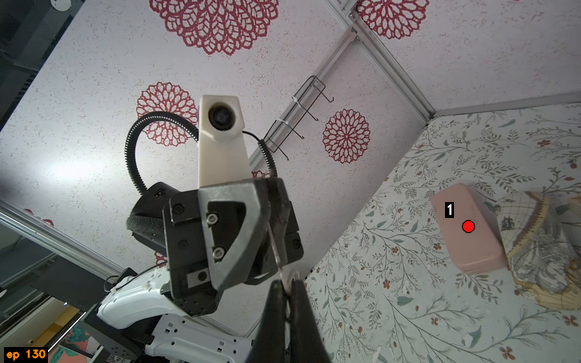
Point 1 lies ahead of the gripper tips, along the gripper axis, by 21.1 cm.
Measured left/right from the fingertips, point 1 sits 31.3 cm right.
